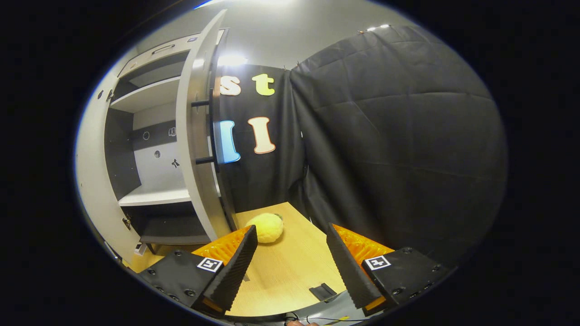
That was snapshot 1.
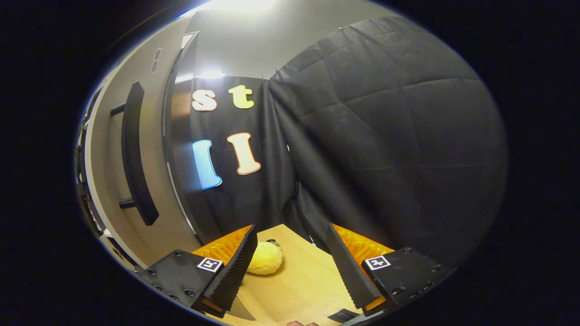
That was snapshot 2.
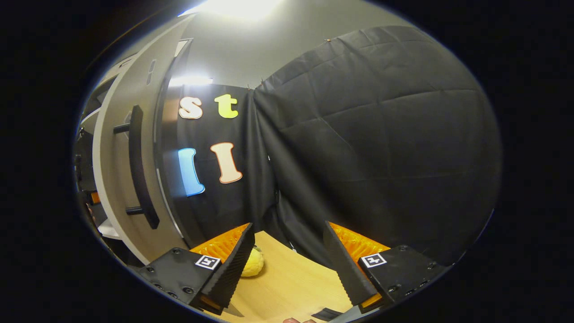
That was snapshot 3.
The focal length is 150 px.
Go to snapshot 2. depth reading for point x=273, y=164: 98 centimetres
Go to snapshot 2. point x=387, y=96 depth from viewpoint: 42 centimetres
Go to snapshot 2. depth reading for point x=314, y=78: 68 centimetres
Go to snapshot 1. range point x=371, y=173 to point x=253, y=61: 140 centimetres
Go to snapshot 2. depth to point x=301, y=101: 80 centimetres
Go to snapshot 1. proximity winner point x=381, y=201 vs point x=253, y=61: Point x=381, y=201
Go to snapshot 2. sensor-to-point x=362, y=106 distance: 53 centimetres
